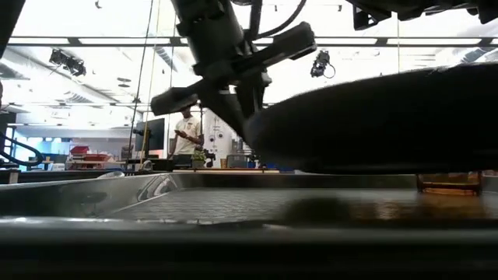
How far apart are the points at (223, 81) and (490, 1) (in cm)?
33.4
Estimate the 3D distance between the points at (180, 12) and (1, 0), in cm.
29.9
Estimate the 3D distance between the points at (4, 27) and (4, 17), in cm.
1.4
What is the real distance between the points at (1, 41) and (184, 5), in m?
0.33
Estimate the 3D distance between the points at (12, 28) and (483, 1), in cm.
63.2
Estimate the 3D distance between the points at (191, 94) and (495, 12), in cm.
38.5
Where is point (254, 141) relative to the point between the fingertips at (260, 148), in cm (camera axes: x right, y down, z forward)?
-0.7, -0.7, -0.9
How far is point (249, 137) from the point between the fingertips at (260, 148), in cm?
2.0
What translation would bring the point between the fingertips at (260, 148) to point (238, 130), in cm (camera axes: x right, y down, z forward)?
-2.3, -1.9, -1.3
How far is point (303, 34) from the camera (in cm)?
21.4
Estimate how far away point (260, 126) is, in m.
0.27
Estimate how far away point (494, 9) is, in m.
0.31
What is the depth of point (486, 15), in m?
0.32
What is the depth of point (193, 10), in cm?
24.1
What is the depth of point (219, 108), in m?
0.26
